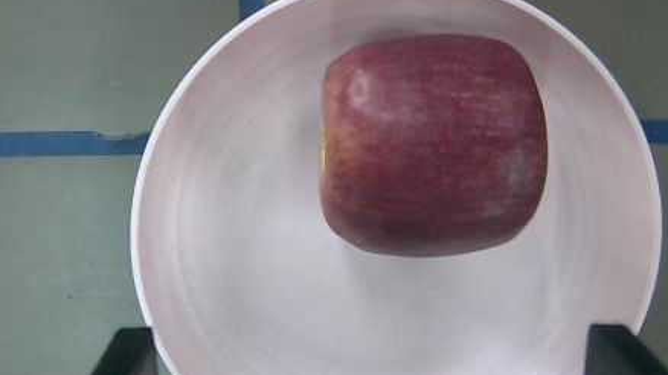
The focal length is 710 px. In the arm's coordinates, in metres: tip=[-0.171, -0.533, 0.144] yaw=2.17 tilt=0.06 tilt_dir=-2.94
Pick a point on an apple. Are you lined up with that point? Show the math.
Apple: pixel (435, 150)
Going straight down, the gripper lands at: (345, 223)
Gap right in the image ≈ 0.022 m
Gap up in the image ≈ 0.039 m
Image right, in the arm's axes = (cos(yaw), sin(yaw)) = (cos(2.17), sin(2.17)) = (-0.564, 0.826)
Image up, in the arm's axes = (-sin(yaw), cos(yaw)) = (-0.826, -0.564)
Move = gap right · image right + gap up · image up = 0.022 · (-0.564, 0.826) + 0.039 · (-0.826, -0.564) = (-0.045, -0.004) m
Goal = tip + move = (-0.171, -0.533) + (-0.045, -0.004) = (-0.216, -0.537) m
Distance to move = √((-0.045)² + (-0.004)²) = 0.045 m
Lined up (within 0.02 m)? 0.045 ≥ 0.02, so no
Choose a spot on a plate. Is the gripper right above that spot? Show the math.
Plate: pixel (360, 368)
Going straight down, the gripper lands at: (345, 223)
Gap right in the image ≈ 0.005 m
Gap up in the image ≈ -0.059 m
Image right, in the arm's axes = (cos(yaw), sin(yaw)) = (cos(2.17), sin(2.17)) = (-0.564, 0.826)
Image up, in the arm's axes = (-sin(yaw), cos(yaw)) = (-0.826, -0.564)
Move = gap right · image right + gap up · image up = 0.005 · (-0.564, 0.826) + (-0.059) · (-0.826, -0.564) = (0.046, 0.037) m
Goal = tip + move = (-0.171, -0.533) + (0.046, 0.037) = (-0.125, -0.496) m
Distance to move = √(0.046² + 0.037²) = 0.059 m
Lined up (within 0.02 m)? 0.059 ≥ 0.02, so no
